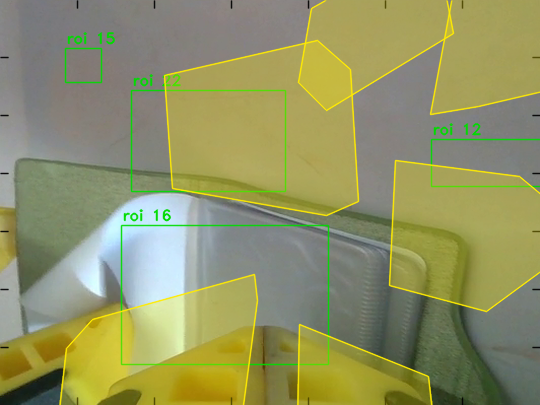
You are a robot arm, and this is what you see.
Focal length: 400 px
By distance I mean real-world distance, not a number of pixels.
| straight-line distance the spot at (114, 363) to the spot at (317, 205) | 8.2 cm |
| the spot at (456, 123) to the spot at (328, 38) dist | 4.0 cm |
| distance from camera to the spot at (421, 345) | 9.6 cm |
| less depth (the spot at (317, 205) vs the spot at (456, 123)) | The spot at (456, 123) |
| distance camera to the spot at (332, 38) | 10.3 cm |
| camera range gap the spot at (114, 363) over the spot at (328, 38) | 2.1 cm |
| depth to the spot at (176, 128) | 15.0 cm |
